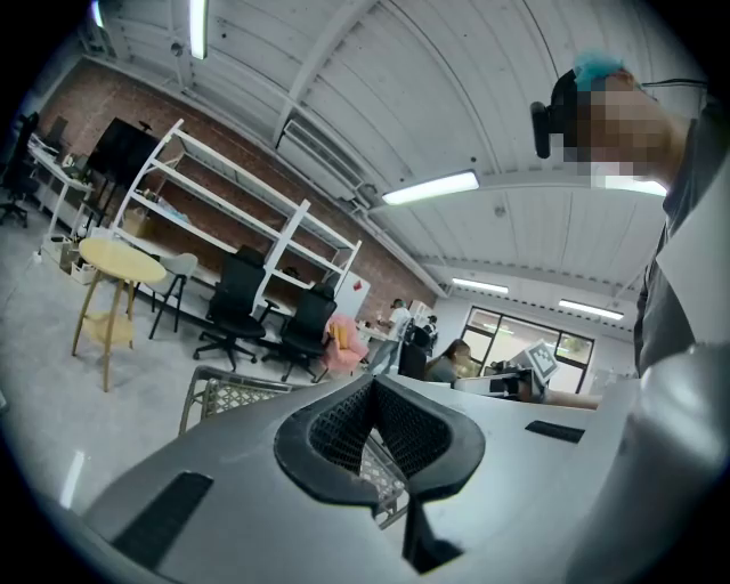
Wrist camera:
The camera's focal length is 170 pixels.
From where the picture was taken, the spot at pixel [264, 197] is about 2.13 m away.
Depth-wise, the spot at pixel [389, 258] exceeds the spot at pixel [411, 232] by 0.57 m.
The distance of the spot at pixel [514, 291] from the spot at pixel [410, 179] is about 3.57 m.
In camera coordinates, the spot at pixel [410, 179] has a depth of 2.07 m.
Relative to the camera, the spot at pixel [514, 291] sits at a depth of 3.39 m.
